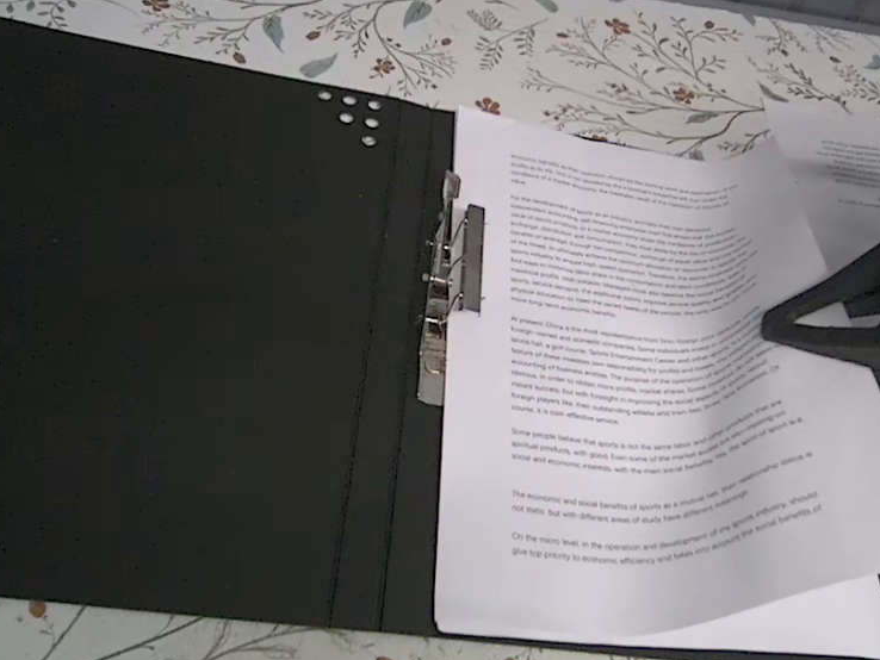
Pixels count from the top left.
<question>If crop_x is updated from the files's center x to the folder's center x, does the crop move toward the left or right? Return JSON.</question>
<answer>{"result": "left"}</answer>
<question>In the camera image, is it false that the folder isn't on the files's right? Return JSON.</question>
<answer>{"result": "no"}</answer>
